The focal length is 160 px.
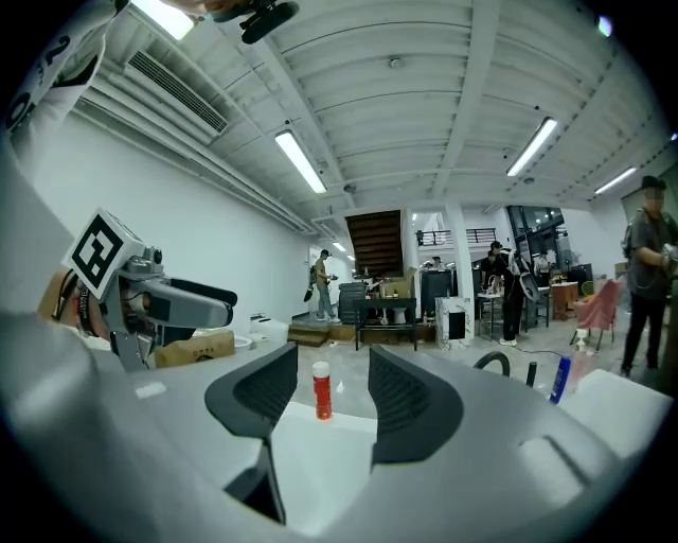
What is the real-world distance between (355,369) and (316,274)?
1965 millimetres

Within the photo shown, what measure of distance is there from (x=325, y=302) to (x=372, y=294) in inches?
39.22

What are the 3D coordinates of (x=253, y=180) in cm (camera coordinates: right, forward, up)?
(-141.7, 234.9, 148.1)

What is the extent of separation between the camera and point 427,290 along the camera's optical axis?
9.235ft

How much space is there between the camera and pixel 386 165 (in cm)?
218.3

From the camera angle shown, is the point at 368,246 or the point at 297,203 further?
the point at 368,246

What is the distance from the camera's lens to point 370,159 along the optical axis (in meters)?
2.057

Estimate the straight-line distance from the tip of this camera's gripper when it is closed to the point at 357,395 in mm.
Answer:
1664

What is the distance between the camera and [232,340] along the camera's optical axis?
1.249 m

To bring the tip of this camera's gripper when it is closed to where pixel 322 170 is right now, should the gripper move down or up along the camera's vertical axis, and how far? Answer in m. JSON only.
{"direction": "up", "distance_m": 1.576}

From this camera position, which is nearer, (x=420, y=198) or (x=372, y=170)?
(x=372, y=170)

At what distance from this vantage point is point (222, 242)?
6.687 feet

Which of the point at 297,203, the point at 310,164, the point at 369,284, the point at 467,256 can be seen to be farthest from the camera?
the point at 369,284

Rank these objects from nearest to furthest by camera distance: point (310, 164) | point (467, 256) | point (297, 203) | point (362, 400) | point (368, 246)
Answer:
point (362, 400) < point (310, 164) < point (467, 256) < point (297, 203) < point (368, 246)

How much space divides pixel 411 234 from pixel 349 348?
96.14 inches

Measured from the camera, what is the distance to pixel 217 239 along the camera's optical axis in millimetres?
1953

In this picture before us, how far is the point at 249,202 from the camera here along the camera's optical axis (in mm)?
2302

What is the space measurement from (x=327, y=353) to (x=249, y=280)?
1.736 meters

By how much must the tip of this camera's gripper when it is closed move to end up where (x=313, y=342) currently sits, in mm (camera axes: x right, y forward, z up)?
(-412, 2487, -1206)

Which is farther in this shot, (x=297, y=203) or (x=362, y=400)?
(x=297, y=203)

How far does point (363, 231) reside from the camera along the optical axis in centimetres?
394.4

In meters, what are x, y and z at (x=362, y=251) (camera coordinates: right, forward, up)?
(0.696, 4.382, 0.455)

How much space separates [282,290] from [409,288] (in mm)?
2512

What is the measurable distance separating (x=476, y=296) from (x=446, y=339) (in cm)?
126.1

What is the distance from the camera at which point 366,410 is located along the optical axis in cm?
106.0

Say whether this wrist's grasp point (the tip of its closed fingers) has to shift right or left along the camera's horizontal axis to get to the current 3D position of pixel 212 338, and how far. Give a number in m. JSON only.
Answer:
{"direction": "left", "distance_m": 1.021}

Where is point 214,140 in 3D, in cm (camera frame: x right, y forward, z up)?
(-153.5, 138.8, 159.6)
